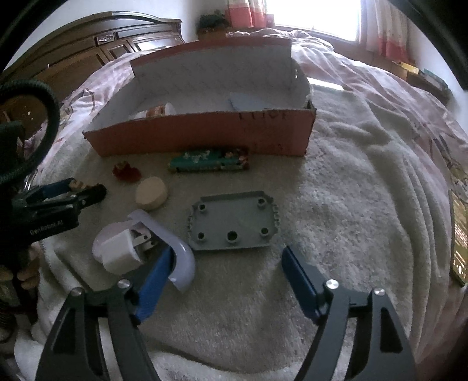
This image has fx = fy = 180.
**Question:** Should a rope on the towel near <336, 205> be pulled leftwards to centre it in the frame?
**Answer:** Yes

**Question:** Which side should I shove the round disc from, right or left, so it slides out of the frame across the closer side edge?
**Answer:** Right

